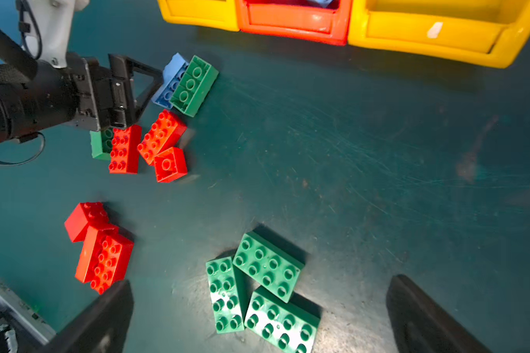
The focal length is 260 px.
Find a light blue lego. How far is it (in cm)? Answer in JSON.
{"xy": [174, 70], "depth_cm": 32.4}
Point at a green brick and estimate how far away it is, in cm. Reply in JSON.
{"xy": [226, 280], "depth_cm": 26.2}
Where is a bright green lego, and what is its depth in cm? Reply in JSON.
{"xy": [267, 264], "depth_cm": 24.9}
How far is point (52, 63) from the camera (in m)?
0.230
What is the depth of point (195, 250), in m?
0.308
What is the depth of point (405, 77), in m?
0.247
